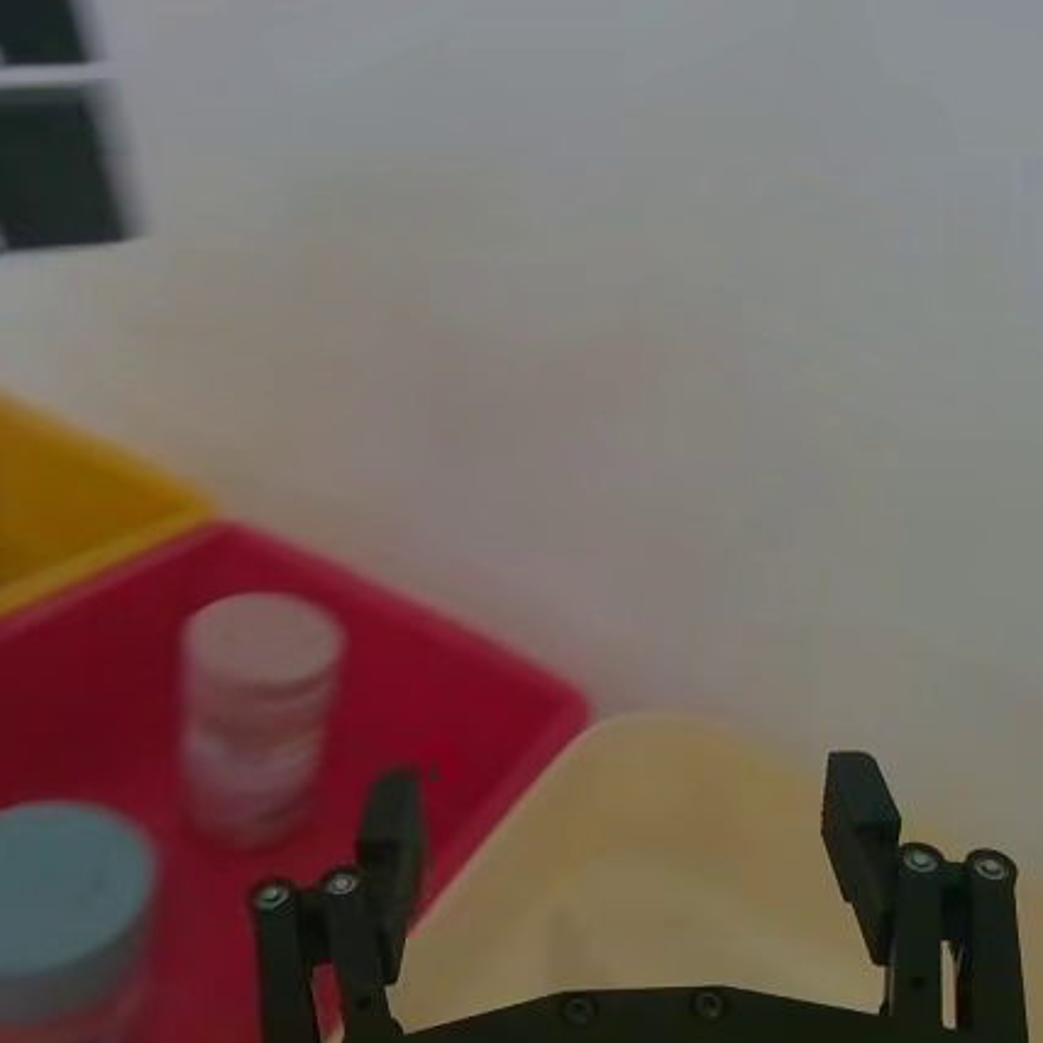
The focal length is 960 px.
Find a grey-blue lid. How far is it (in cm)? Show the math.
Location: (30, 909)
Opposite edges: (30, 804), (30, 1022)
Size in the image = 1022 - 804 = 218 px
Real size ≈ 4.9 cm
Distance = focal length · real size / size in the image = 960 · 4.9 / 218 = 21.6 cm
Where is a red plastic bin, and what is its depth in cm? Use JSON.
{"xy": [57, 702], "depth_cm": 33.3}
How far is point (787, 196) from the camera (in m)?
0.329
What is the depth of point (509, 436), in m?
0.414
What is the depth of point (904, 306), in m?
0.329
